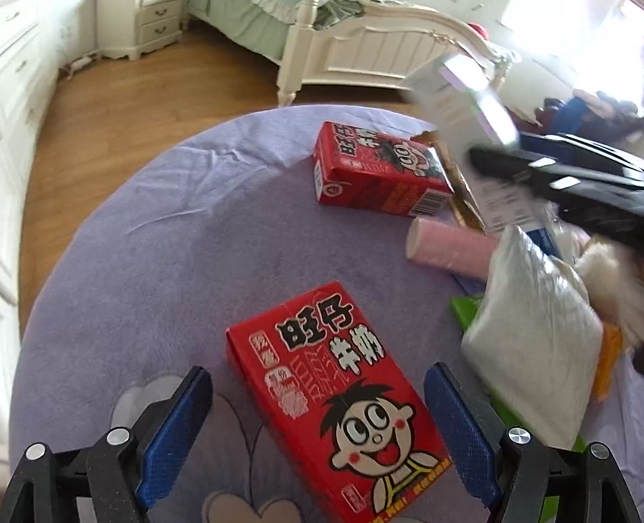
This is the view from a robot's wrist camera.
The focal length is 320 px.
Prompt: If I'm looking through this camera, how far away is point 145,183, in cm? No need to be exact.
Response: 17 centimeters

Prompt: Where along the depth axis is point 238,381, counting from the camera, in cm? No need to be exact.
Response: 13 centimeters

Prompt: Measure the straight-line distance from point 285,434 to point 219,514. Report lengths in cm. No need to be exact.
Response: 5 centimeters

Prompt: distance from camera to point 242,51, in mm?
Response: 1895 millimeters

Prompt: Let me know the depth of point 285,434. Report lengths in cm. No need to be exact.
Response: 10 centimeters

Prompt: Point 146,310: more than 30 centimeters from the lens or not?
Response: no

